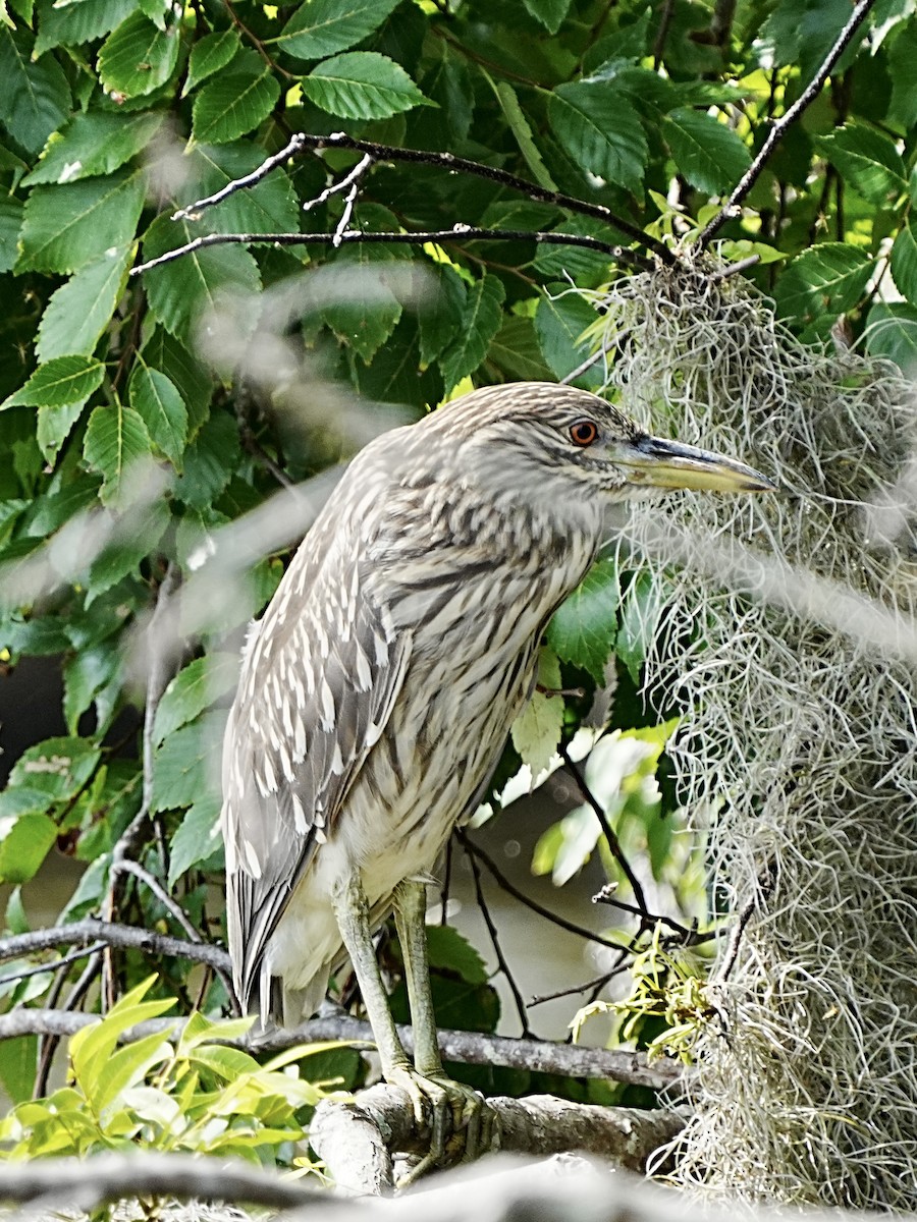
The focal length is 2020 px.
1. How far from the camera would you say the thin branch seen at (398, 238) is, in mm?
1048 mm
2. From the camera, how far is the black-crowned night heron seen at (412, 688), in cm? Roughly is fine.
108 cm
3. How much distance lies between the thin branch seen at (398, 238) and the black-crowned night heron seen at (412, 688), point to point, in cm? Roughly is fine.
24 cm
